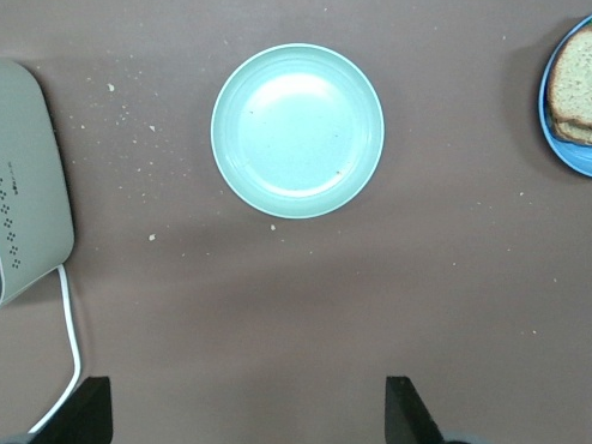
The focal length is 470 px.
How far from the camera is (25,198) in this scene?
446 millimetres

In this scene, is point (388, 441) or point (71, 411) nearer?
point (71, 411)

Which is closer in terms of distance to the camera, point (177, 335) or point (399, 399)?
point (399, 399)

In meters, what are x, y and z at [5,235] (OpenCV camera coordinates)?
(-0.263, 0.013, 0.409)

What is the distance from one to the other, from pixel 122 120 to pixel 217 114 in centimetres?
11.6

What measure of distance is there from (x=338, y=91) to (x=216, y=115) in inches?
5.67

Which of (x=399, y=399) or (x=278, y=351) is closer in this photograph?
(x=399, y=399)

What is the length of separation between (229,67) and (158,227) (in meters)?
0.21

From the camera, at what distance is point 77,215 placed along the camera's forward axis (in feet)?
1.85

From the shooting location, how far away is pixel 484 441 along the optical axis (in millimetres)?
673

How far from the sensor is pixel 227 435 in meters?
0.65

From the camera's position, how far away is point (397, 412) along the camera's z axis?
135 mm

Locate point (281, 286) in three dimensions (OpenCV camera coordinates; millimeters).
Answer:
(-20, 82, 602)

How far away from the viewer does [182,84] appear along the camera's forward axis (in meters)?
0.53

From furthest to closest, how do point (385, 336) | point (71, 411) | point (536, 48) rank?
point (385, 336), point (536, 48), point (71, 411)

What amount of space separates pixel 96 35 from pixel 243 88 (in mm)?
179

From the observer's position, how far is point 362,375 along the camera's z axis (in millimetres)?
639

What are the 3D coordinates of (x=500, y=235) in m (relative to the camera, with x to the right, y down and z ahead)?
(0.260, 0.017, 0.601)

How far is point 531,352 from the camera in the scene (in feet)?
2.11

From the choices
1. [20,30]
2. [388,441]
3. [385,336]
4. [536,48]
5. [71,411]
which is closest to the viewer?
[71,411]

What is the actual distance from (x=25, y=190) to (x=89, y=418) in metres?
0.39

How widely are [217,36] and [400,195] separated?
0.29 m

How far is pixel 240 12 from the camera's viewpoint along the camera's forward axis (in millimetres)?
519
